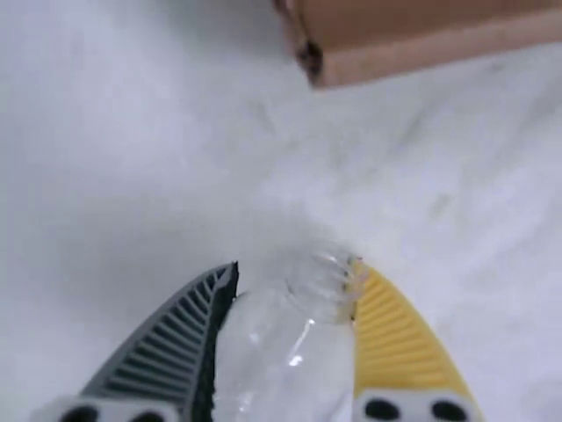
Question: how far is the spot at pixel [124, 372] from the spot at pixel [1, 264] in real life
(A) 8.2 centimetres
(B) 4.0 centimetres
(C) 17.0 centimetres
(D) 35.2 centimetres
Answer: (A)

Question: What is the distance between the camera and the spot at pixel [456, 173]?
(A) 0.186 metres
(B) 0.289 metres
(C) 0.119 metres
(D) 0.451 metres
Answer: (C)

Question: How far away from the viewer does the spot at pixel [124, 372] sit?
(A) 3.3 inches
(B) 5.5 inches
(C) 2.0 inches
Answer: (A)

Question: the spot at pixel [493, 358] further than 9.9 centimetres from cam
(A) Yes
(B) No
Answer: (A)

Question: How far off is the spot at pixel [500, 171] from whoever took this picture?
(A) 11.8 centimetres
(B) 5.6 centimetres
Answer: (A)

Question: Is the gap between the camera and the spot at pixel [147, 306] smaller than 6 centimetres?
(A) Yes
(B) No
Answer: (B)

